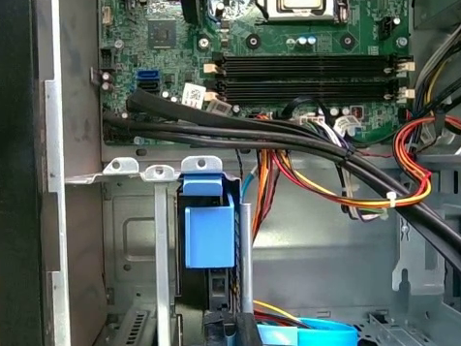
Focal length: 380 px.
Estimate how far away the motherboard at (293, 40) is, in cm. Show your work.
Real size ≈ 24.3 cm
Endpoints: (100, 40), (408, 40)
Apparent size = 408 − 100 = 308 px
Depth = focal length × real size / apparent size = 380 × 24.3 / 308 = 30.0 cm
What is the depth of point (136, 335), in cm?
26.1
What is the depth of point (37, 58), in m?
0.147
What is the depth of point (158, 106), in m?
0.236
